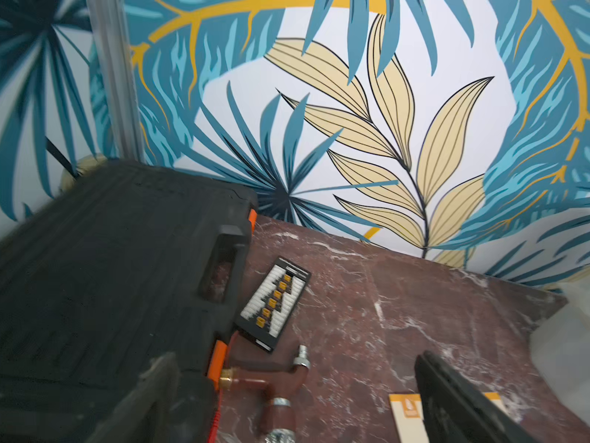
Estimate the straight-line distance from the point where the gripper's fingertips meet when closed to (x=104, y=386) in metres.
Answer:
0.213

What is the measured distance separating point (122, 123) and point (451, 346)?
2.207ft

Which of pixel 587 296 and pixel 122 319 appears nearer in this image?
pixel 122 319

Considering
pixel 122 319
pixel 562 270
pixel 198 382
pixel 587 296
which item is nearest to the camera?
pixel 198 382

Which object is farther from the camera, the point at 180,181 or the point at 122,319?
the point at 180,181

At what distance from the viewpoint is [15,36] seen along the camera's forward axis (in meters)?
0.269

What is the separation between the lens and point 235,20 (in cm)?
36.6

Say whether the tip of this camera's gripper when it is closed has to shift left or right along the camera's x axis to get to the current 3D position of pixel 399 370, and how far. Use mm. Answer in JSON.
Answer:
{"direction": "right", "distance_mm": 154}

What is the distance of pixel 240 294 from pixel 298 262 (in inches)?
4.90

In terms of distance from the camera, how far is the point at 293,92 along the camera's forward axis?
16.37 inches

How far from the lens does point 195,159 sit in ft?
1.640

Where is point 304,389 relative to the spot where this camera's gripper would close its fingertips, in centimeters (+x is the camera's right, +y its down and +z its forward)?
(1.1, 15.0, 22.1)

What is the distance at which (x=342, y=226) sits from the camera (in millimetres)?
566

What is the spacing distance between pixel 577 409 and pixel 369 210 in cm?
43.0

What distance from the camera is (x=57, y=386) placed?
20.3 centimetres

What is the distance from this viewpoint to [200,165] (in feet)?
1.660

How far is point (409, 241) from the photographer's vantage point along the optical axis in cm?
57.7

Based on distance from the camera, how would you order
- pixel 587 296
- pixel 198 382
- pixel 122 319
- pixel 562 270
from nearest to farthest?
pixel 198 382 → pixel 122 319 → pixel 587 296 → pixel 562 270

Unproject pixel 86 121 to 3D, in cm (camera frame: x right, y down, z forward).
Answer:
(-32.6, -14.7, 38.7)

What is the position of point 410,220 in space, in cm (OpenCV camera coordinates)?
(25.5, -0.2, 54.5)

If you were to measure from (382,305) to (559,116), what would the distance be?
417 millimetres

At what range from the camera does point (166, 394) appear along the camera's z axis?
87mm

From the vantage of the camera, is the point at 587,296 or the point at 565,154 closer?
the point at 587,296

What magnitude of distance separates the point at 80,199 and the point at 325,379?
0.411m

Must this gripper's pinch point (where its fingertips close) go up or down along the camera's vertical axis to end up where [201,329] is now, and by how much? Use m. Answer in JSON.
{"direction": "down", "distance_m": 0.056}

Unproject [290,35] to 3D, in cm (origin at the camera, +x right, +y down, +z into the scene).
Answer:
(-0.7, -26.2, 37.2)

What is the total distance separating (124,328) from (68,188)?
9.49 inches
